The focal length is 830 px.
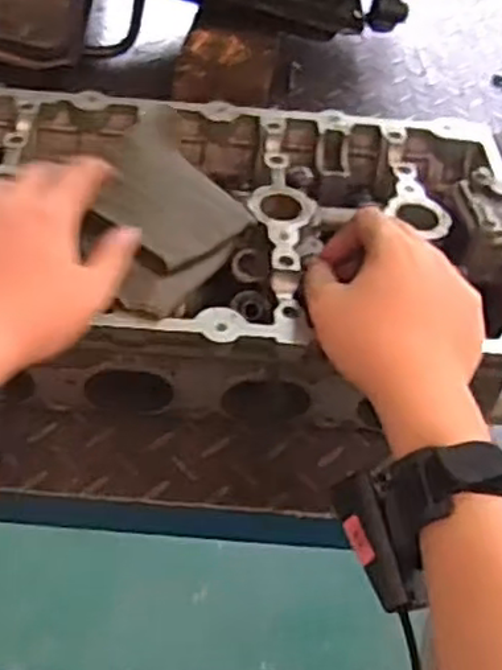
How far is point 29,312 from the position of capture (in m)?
0.406

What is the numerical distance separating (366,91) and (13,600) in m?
0.791

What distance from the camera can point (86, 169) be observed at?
0.457 metres

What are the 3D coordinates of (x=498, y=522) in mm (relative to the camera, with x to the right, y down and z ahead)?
(112, 84, 395)

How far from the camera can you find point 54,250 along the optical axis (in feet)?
1.379

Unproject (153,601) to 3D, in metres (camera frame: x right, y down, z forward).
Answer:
(-0.133, 0.359, 1.152)

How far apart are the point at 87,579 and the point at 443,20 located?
0.854 meters

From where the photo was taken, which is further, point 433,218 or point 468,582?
point 433,218

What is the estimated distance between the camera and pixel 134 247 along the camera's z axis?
0.471 m

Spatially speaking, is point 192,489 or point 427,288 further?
point 192,489

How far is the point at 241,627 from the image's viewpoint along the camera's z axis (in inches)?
44.93

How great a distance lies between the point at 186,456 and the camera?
57.4 cm

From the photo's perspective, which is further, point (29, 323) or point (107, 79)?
point (107, 79)

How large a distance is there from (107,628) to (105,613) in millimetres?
18

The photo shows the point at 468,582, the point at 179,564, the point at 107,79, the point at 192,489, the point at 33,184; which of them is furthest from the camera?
the point at 179,564

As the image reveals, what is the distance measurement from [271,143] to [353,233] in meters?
0.144

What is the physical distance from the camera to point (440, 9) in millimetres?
969

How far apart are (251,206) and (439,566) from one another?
254mm

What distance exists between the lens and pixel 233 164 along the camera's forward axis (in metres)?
0.619

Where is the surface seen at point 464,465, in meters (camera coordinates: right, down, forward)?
(0.098, 0.059, 0.397)

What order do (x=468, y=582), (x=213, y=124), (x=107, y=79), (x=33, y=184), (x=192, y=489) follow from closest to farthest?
(x=468, y=582), (x=33, y=184), (x=192, y=489), (x=213, y=124), (x=107, y=79)

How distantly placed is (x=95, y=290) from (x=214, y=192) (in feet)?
0.431

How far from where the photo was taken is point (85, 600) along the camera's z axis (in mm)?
1139
